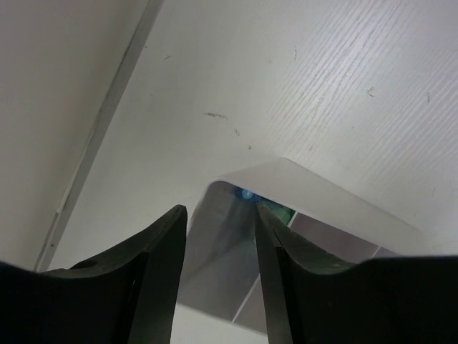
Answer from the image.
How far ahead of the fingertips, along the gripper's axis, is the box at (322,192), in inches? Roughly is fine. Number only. 2
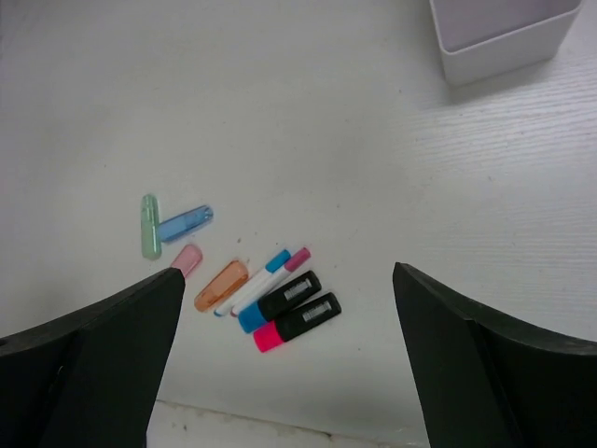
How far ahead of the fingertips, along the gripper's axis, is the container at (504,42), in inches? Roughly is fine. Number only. 8
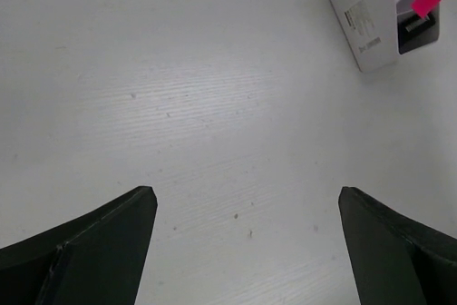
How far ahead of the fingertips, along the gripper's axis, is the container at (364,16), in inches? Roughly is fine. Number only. 14
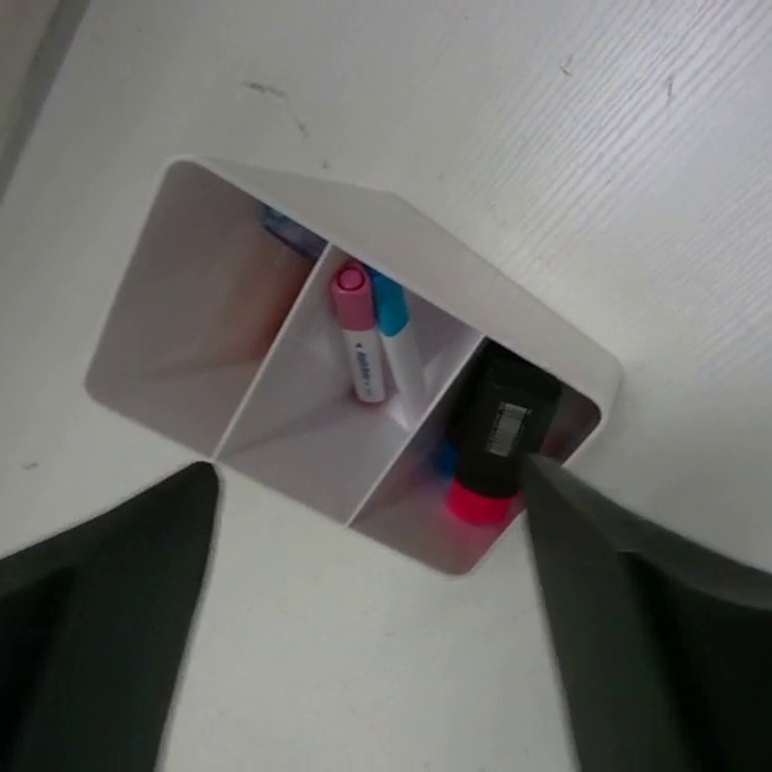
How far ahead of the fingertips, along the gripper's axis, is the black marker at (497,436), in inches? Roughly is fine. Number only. 2
